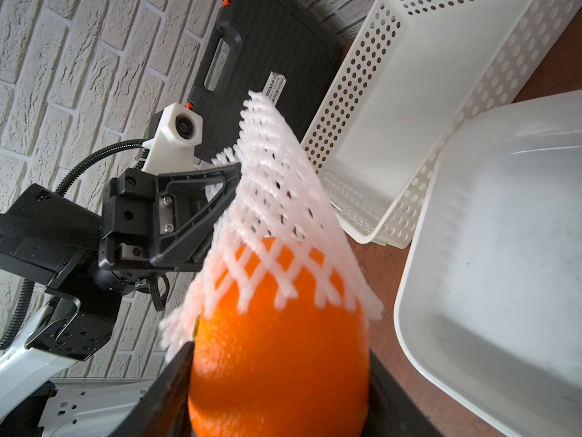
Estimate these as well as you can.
Question: Judge whether point x=305, y=309 lies more than 20 centimetres away from the camera. Yes or no?
Answer: No.

Question: Judge whether point x=408, y=248 lies more than 60 centimetres away from the camera. Yes or no?
Answer: No.

Question: Judge whether point x=481, y=48 lies more than 23 centimetres away from the camera. Yes or no?
Answer: Yes.

Question: Judge whether point x=373, y=127 lies more than 100 centimetres away from the camera. Yes or no?
Answer: No.

